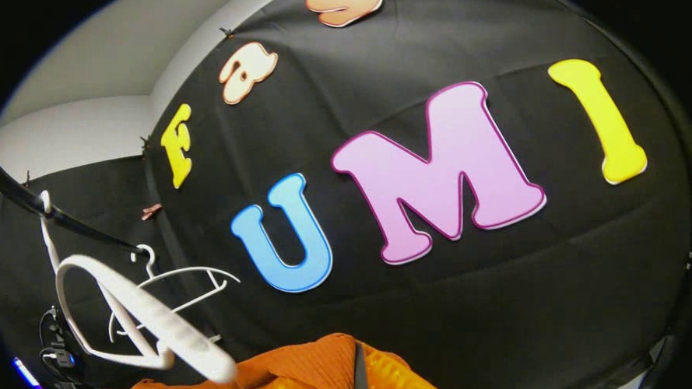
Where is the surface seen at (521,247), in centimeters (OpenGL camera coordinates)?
(33.8, -10.0, -38.3)

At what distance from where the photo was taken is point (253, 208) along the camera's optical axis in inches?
26.97

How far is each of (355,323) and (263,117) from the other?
685 mm

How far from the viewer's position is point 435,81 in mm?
436

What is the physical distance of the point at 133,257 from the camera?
0.414m

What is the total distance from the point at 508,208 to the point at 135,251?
78.1cm

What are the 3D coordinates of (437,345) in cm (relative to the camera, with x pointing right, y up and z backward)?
(23.2, -41.1, -47.8)

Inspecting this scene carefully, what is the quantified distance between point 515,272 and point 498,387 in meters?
0.483

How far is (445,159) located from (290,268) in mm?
502

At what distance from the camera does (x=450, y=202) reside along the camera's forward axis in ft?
1.457

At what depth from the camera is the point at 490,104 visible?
388 mm

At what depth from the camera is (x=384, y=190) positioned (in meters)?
0.502

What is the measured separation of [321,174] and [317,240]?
182mm

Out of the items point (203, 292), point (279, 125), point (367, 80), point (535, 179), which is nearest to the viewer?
point (535, 179)

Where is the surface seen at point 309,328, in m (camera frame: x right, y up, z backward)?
(-0.112, -0.454, -0.642)

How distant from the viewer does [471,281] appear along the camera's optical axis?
0.437 m

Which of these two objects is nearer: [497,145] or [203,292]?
[497,145]

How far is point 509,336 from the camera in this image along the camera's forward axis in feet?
1.308

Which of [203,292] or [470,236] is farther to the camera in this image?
[203,292]

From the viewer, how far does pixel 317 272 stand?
604mm

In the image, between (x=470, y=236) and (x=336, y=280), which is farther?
(x=336, y=280)

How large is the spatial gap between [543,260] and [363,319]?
1.508ft

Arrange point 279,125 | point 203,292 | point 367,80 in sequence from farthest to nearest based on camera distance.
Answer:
point 203,292
point 279,125
point 367,80
